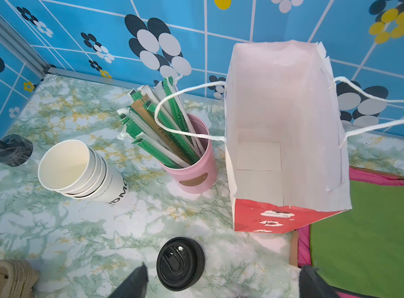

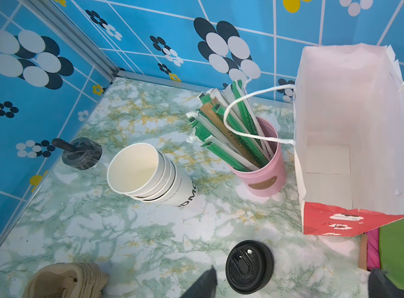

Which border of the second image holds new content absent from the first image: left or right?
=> left
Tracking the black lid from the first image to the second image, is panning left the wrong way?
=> yes
